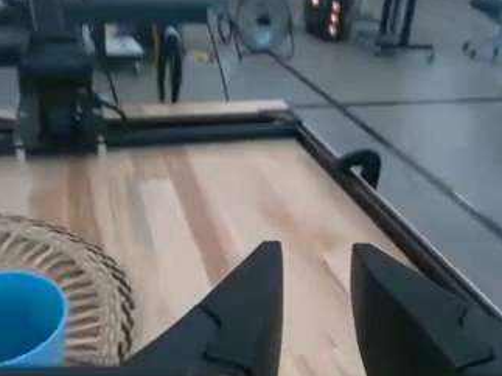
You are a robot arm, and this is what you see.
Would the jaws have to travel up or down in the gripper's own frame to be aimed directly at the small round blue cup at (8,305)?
down

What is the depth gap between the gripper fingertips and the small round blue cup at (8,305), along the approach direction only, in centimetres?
18.2

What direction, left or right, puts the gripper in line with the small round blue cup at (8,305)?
left

